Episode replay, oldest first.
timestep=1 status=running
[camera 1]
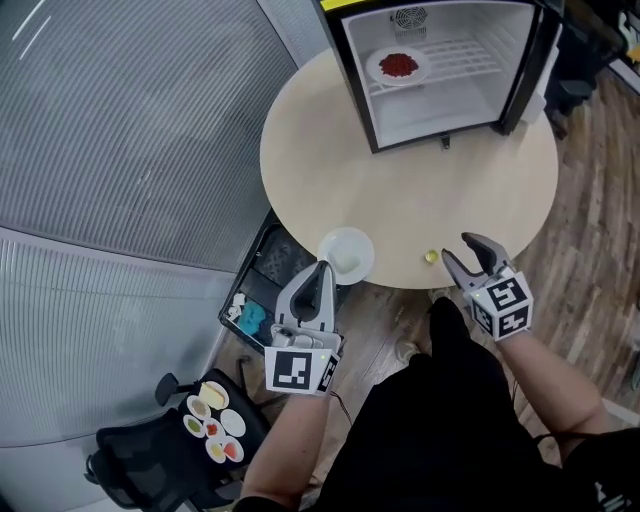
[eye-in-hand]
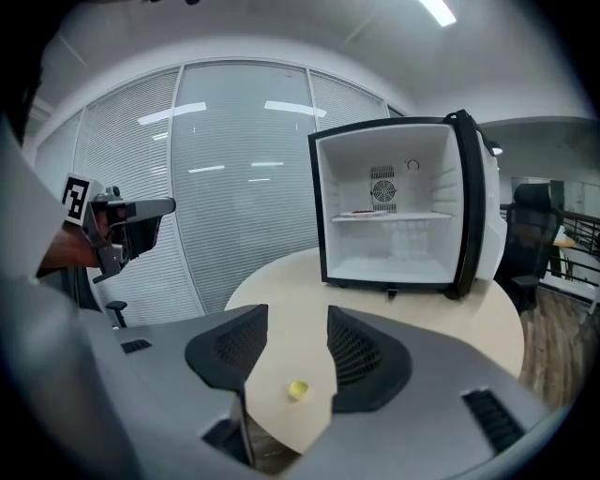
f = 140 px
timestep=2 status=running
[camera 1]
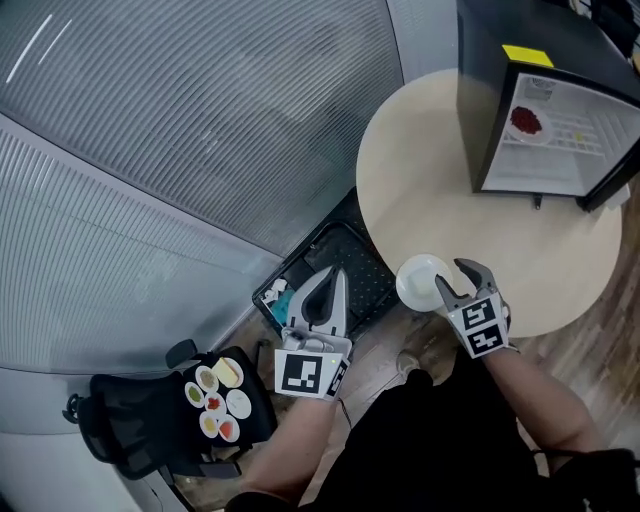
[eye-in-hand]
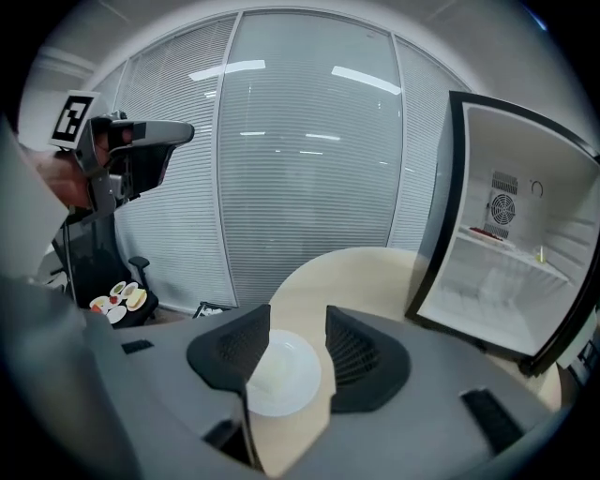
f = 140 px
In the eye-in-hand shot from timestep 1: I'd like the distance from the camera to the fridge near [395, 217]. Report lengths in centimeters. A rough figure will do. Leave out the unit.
35

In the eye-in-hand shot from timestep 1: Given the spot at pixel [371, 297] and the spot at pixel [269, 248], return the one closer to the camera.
spot at pixel [371, 297]

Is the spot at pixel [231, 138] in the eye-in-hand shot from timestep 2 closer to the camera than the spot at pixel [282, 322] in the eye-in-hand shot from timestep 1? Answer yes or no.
no

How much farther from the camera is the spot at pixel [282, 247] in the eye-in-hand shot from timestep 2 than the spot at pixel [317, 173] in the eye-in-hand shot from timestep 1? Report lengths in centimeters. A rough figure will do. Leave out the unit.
51

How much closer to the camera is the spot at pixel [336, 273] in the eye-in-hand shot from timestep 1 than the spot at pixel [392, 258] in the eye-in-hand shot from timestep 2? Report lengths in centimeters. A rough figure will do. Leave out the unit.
18

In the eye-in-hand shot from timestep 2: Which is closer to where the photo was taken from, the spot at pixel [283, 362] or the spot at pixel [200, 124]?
spot at pixel [283, 362]

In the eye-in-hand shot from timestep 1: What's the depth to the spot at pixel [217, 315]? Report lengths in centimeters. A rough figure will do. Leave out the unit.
7

